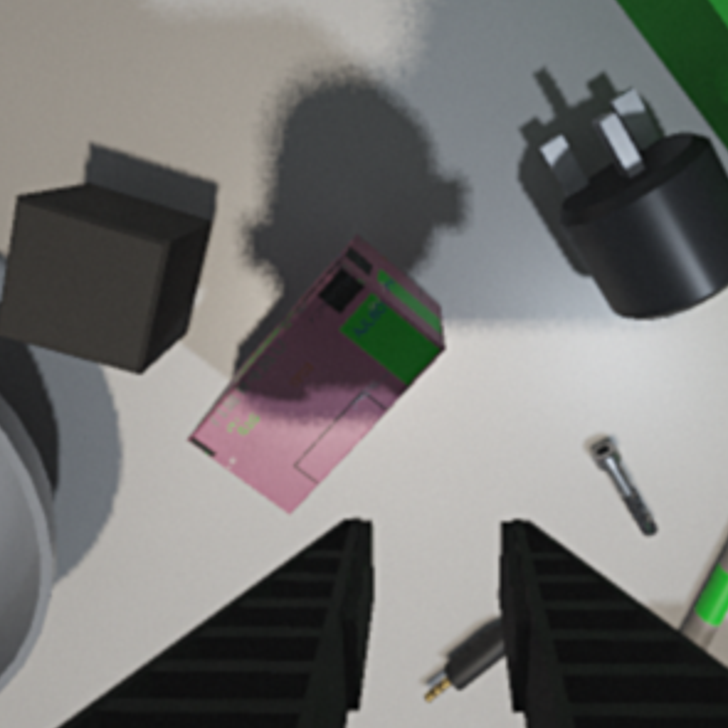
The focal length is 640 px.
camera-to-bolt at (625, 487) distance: 0.203 m
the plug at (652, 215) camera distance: 0.140 m
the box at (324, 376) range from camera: 0.160 m
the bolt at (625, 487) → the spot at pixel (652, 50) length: 0.133 m
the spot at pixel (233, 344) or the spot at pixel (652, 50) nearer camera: the spot at pixel (652, 50)
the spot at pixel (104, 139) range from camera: 0.185 m
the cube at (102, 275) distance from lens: 0.161 m
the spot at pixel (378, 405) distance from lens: 0.162 m
